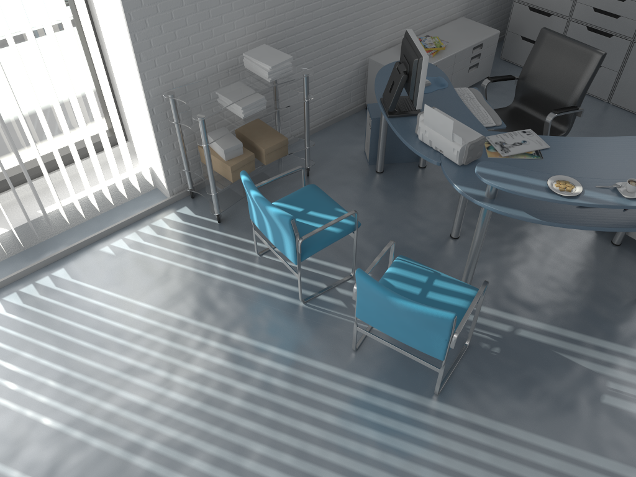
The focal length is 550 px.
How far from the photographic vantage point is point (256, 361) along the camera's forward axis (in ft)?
9.82

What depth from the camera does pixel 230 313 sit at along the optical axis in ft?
10.6

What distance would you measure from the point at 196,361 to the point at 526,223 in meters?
2.36

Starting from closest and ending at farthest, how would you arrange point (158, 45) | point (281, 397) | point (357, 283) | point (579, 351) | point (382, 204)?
point (357, 283) → point (281, 397) → point (579, 351) → point (158, 45) → point (382, 204)

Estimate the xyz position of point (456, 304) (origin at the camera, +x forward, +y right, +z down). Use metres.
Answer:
(2.75, 0.69, 0.33)

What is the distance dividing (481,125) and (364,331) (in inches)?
56.6

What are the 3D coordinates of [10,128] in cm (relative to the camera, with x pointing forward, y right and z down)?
(352, -197, -70)

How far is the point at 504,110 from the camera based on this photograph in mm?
4036

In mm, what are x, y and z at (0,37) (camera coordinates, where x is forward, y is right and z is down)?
(3211, -1852, -1171)

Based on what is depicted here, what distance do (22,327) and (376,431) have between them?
6.84 feet

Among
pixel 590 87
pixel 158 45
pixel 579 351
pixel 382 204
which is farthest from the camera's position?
pixel 590 87

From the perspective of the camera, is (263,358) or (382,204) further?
(382,204)

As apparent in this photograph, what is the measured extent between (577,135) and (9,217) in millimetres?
4300

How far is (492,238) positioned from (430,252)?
1.49ft

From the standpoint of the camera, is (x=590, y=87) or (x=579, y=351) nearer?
(x=579, y=351)

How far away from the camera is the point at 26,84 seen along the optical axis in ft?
9.89

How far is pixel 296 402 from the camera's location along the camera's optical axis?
9.24ft

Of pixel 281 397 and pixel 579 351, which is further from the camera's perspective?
pixel 579 351

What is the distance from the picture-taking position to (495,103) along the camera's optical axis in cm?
491

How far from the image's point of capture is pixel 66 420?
2.75 metres

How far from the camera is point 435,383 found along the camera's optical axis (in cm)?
289

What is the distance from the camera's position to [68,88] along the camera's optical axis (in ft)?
10.4

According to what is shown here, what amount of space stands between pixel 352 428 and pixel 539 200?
1475 mm
